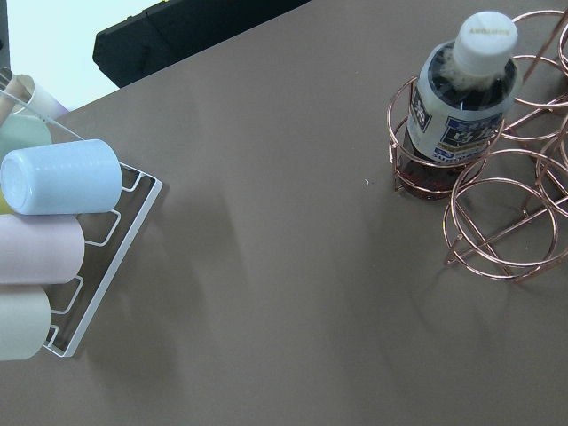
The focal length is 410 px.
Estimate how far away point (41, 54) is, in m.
0.784
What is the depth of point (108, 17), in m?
0.766
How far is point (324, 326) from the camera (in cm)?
40.8
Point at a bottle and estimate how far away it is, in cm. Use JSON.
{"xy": [468, 83], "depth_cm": 24.2}
